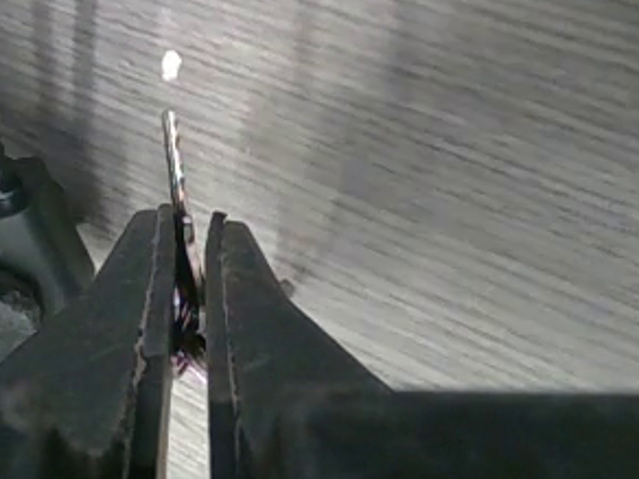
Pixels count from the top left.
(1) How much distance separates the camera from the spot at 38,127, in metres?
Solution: I'd estimate 0.191 metres.
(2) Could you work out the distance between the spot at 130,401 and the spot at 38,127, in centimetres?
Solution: Looks like 12.6 centimetres.
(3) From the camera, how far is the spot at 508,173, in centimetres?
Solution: I'd estimate 14.9 centimetres.
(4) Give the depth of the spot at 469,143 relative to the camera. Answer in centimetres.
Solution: The depth is 15.0 centimetres.
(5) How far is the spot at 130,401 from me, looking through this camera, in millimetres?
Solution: 78 millimetres.
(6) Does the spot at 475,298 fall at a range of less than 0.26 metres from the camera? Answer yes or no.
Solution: yes
